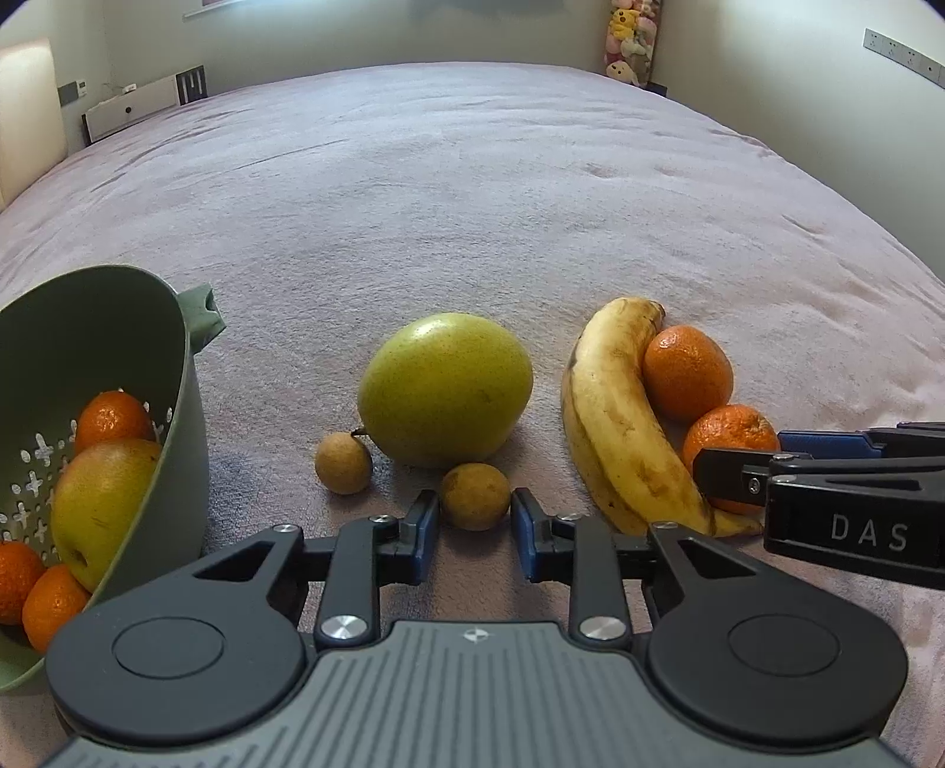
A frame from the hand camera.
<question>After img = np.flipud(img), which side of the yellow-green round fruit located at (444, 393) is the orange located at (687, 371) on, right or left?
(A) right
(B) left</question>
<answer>A</answer>
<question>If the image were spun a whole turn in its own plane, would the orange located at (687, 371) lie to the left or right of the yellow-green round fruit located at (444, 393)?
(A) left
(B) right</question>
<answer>B</answer>
